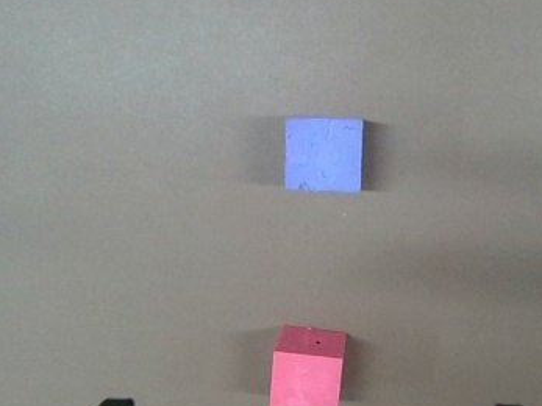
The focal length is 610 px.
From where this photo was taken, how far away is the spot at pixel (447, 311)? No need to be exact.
0.55 metres.
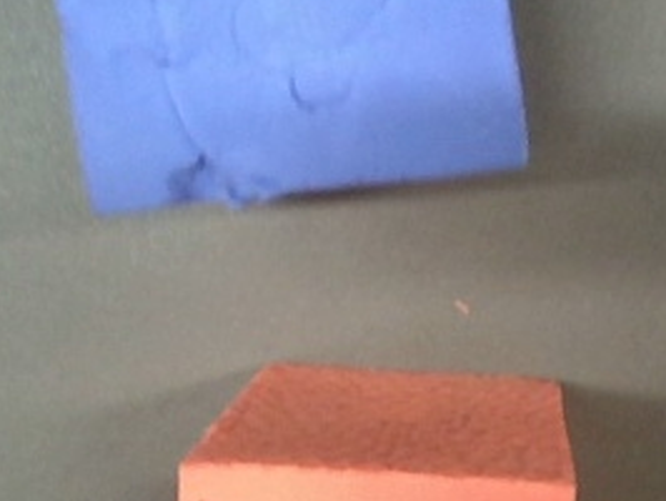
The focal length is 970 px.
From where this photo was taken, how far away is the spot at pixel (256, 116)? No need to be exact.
0.14 metres.
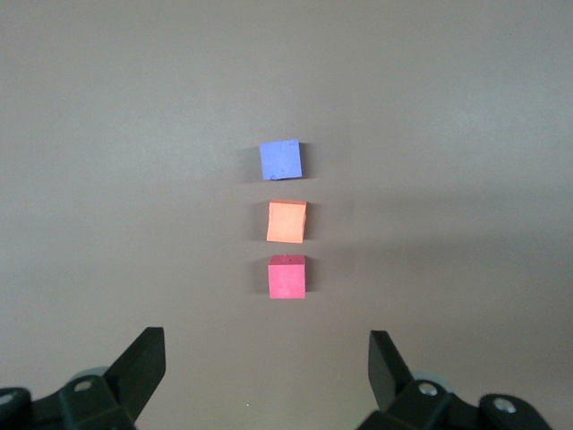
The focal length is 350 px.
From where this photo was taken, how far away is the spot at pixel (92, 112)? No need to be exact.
0.61 metres.
